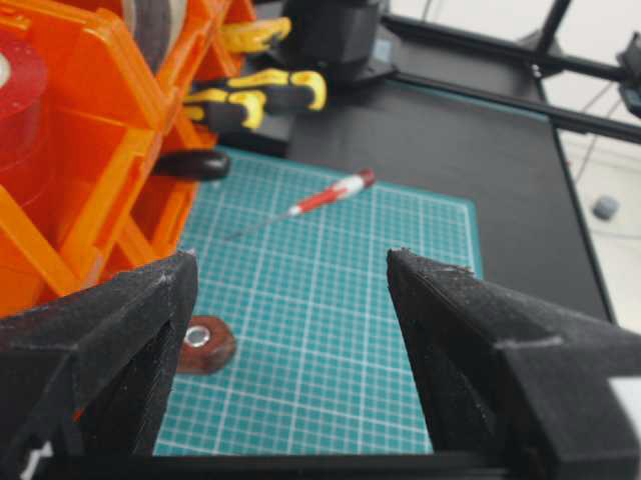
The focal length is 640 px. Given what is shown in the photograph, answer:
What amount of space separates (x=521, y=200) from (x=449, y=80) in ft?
0.81

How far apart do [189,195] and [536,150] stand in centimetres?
55.0

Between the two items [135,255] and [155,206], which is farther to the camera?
[155,206]

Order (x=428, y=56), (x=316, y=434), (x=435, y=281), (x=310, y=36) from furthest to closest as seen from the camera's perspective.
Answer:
(x=428, y=56), (x=310, y=36), (x=316, y=434), (x=435, y=281)

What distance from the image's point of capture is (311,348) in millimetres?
513

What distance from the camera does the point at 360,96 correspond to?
0.81 metres

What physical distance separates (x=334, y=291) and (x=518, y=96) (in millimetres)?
491

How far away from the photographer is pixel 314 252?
0.59 m

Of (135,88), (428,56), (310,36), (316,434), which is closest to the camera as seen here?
(135,88)

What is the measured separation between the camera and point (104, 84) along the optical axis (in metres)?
0.27

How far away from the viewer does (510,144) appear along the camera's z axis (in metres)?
0.80

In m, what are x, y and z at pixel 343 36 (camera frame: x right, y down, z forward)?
(0.038, -0.221, 0.705)

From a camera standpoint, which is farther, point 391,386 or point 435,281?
point 391,386

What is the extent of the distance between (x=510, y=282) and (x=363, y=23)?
32.3 cm

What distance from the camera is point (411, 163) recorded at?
727mm

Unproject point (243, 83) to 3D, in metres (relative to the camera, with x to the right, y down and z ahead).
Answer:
(-0.044, -0.102, 0.427)

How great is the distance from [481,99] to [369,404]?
1.709 ft

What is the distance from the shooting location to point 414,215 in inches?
25.95

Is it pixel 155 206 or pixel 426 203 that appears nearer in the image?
pixel 155 206

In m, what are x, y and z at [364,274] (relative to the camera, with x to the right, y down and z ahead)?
(0.050, 0.035, 0.583)

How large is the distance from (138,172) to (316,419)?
265 mm

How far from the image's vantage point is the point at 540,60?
98.3cm

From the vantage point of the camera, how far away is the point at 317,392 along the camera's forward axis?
1.591ft
